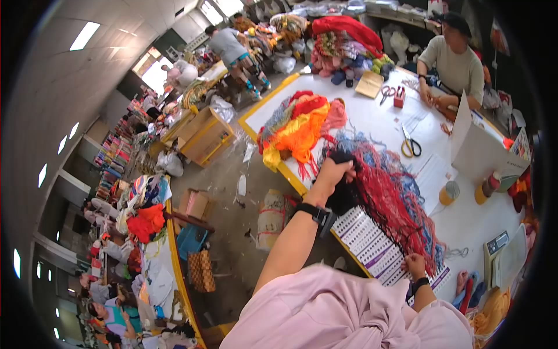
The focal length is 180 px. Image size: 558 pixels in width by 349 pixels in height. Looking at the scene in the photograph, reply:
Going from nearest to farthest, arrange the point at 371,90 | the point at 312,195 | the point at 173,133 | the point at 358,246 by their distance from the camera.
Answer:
the point at 312,195
the point at 358,246
the point at 371,90
the point at 173,133

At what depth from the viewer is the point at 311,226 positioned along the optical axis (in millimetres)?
371

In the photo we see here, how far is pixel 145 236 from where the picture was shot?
1380 millimetres

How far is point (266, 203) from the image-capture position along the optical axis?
1.18m

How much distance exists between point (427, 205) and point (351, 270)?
843 mm

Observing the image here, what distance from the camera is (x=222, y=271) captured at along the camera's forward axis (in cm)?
164.4

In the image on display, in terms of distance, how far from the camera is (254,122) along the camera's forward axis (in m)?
1.35

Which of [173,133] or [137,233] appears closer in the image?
[137,233]

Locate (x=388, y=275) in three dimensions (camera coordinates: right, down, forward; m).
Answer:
(0.450, 0.387, 0.512)

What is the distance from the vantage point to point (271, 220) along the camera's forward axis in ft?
3.70

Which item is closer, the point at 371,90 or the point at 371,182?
the point at 371,182

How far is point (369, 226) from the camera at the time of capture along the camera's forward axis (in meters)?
0.65

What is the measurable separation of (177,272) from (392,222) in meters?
1.38

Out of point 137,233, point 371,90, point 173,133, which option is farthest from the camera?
point 173,133

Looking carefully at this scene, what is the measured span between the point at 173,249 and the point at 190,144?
1558 mm

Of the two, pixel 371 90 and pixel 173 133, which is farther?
pixel 173 133

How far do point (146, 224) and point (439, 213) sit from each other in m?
2.19

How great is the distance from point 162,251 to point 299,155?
4.479 ft

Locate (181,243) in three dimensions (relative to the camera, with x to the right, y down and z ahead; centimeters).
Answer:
(-110.9, 81.1, 186.0)

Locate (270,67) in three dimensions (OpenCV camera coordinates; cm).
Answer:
(-6.6, -244.3, 351.3)

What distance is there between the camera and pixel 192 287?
130.8cm

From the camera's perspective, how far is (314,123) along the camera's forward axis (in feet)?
3.10

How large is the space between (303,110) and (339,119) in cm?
21.6
